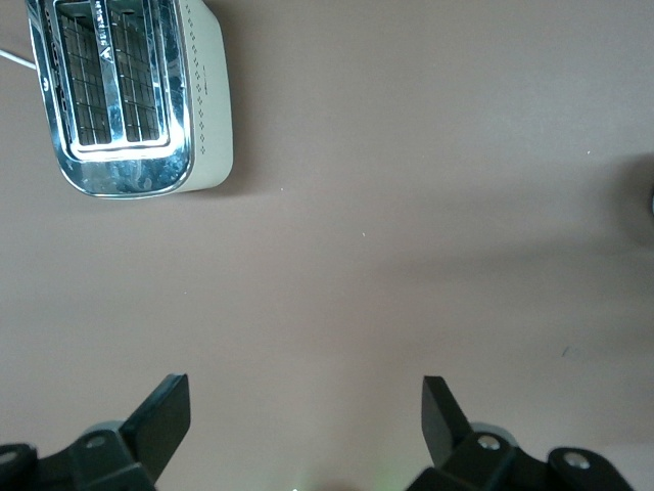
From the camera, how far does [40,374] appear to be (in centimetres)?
67.0

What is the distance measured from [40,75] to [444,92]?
1.597ft

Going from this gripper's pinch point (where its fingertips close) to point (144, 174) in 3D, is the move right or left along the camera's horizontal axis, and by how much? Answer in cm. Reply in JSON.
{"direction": "left", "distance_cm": 18.9}

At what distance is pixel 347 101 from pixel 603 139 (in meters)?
0.369

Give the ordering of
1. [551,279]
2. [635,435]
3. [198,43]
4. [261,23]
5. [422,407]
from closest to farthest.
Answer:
[422,407] → [198,43] → [261,23] → [551,279] → [635,435]

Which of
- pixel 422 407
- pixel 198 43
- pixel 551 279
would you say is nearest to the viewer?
pixel 422 407

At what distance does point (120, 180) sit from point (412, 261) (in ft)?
1.337

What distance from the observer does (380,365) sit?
2.113 ft

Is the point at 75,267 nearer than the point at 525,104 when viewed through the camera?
No

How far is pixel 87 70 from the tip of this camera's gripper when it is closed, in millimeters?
450

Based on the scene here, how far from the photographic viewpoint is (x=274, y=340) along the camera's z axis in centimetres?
64.2

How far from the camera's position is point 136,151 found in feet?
1.371

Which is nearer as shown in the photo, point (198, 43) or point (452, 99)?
point (198, 43)

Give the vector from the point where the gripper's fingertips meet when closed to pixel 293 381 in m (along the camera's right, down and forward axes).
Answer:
(-0.050, 0.155, 0.491)

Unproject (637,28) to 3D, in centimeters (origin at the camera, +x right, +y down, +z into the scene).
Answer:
(41.3, -29.8, 53.1)

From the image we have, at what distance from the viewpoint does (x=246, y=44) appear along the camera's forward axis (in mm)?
553

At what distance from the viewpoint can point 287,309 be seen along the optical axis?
63.0 centimetres

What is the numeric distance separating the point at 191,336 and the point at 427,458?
0.451 metres

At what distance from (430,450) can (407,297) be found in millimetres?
488

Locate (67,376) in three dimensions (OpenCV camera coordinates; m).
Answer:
(-0.447, 0.216, 0.669)

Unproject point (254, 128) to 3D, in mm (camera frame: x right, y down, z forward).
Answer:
(-109, -177, 575)

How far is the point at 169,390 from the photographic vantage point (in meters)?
0.135

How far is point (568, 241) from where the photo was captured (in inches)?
23.31

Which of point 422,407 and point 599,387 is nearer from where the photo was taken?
point 422,407

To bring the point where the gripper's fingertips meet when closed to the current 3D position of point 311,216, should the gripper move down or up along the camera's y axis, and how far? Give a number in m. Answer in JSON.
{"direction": "up", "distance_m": 0.113}

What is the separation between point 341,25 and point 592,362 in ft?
2.106

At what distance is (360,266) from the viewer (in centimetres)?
61.2
